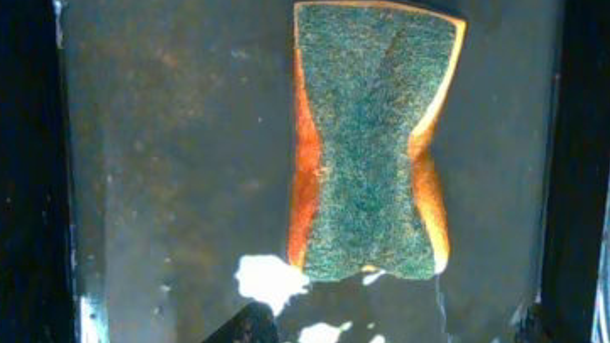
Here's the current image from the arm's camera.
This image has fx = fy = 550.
> Distance of point <519, 284> from camera < 10 cm?
No
> Farther one, point <599, 281> or point <156, 205>? Answer in a sentence.
Of point <599, 281> and point <156, 205>, the more distant from the viewpoint is point <156, 205>.
> Distance of point <543, 137> relative to point <65, 9>, in cm? Answer in a sentence.
The Euclidean distance from point <65, 9> to point <543, 137> measures 17.2 cm.
> Looking at this photo, what's the depth of point <543, 137>, in cm? Answer in a sentence.
From the lens, point <543, 137> is about 19.1 cm away.
> How far off is point <239, 168> from whoever took this picture, in cm? Answer in a sentence.
Relative to the camera, point <239, 168> sits at a depth of 20.4 cm.
> From where this photo was taken, how far away is point <65, 9>, in cm? Answer in a sentence.
From the viewpoint of this photo, point <65, 9> is 19.6 cm away.
> How far from point <599, 281> is point <519, 284>, in cm? Answer in a sentence.
distance from point <519, 284> to point <599, 281> is roughly 3.9 cm
